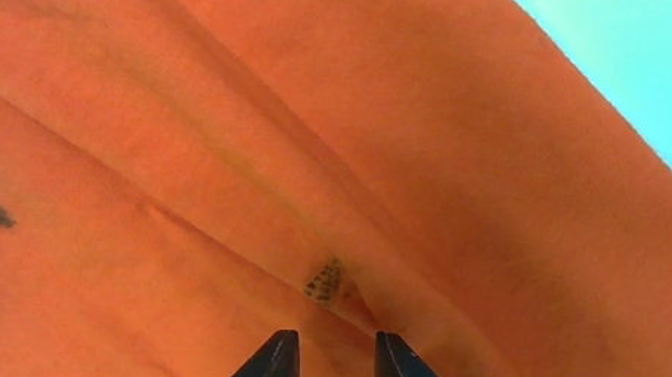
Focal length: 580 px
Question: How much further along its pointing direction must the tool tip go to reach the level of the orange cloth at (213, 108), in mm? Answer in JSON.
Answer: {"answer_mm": 40}

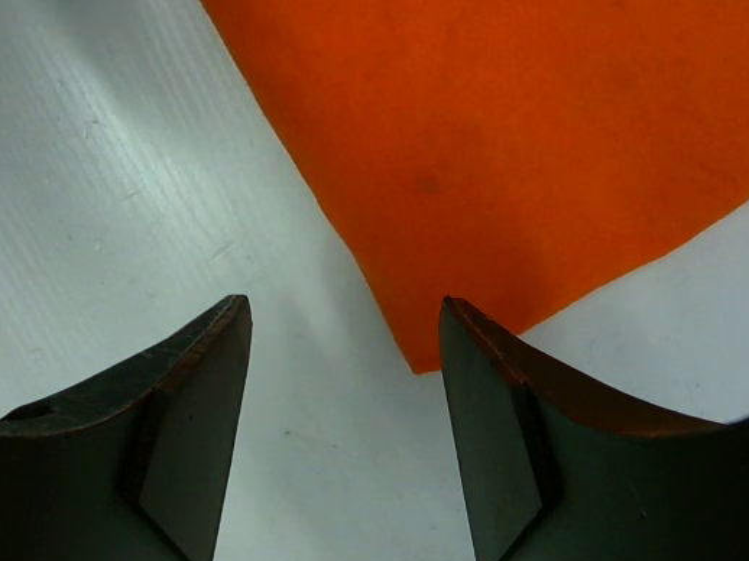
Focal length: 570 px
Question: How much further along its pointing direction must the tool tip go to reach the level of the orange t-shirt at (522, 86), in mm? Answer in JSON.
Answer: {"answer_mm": 68}

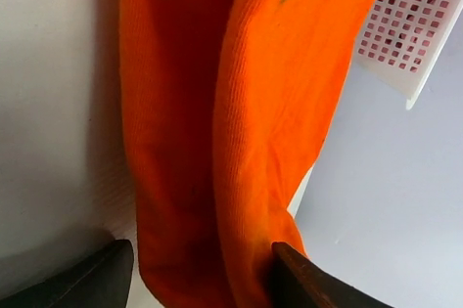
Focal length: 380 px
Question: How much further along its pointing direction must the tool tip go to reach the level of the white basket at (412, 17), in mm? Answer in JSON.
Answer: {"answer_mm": 361}

